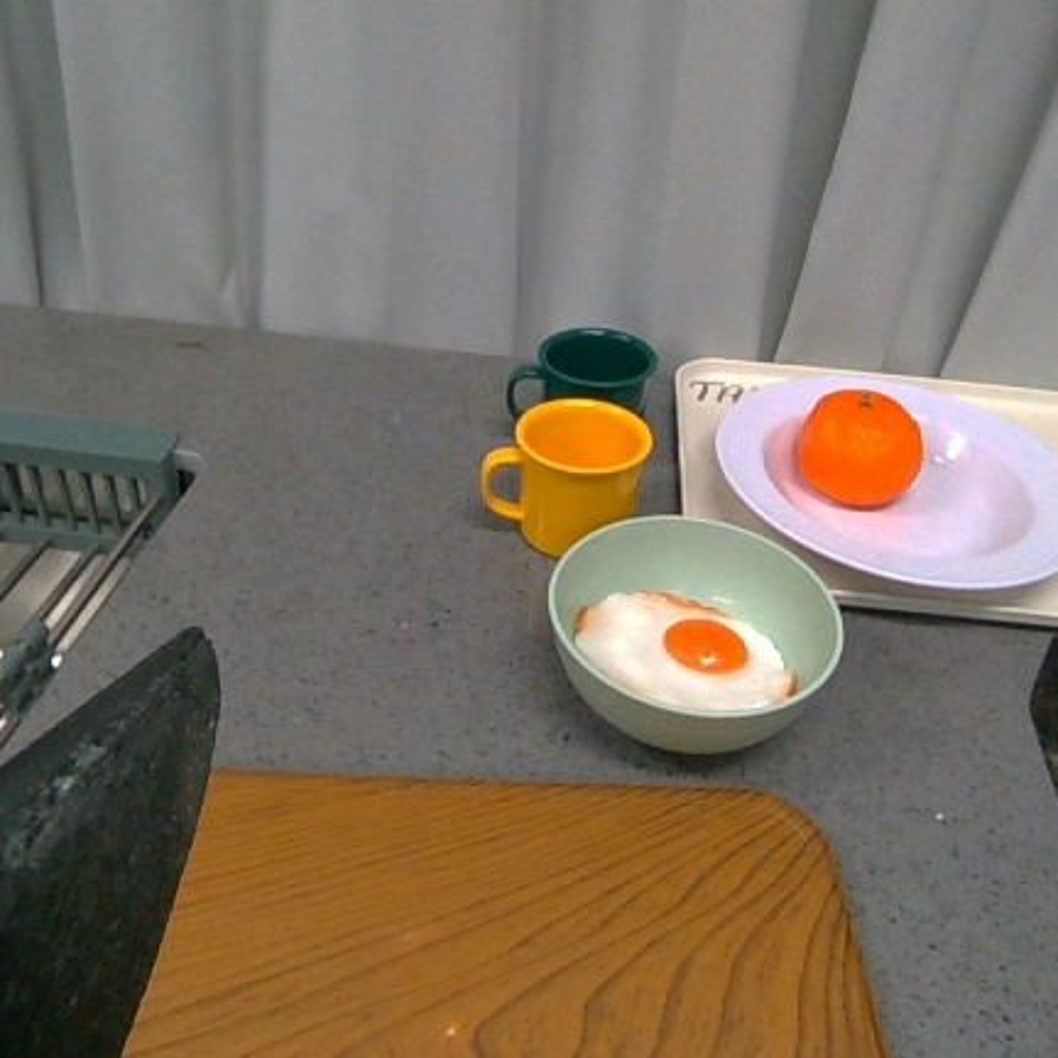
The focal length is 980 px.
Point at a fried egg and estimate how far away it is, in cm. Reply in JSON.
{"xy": [684, 655], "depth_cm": 45.9}
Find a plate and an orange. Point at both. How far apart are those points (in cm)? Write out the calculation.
Plate: pixel (995, 515), depth ≈ 60.8 cm
Orange: pixel (858, 446), depth ≈ 57.6 cm
Difference in the image plane ≈ 10.6 cm
Depth difference = 60.8 − 57.6 = 3.2 cm
Straight-line distance = √(difference in the image plane² + depth difference²) = √(10.6² + 3.2²) = 11.1 cm
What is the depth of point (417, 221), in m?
0.709
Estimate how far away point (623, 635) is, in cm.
46.6
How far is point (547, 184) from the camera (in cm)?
69.2
